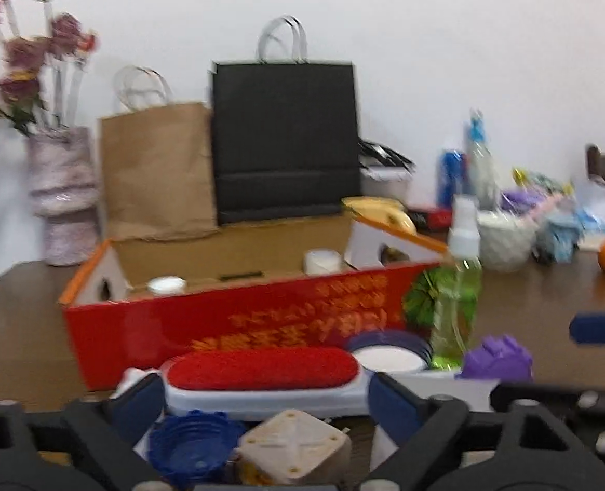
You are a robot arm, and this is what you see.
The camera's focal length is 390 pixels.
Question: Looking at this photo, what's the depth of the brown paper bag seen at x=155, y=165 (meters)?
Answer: 0.642m

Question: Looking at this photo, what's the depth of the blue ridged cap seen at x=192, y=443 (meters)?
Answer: 0.174m

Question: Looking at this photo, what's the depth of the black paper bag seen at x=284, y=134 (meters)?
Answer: 0.646m

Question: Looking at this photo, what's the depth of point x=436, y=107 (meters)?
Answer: 0.822m

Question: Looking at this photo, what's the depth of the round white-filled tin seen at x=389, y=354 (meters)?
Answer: 0.289m

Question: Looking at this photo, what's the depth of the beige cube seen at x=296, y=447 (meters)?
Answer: 0.160m

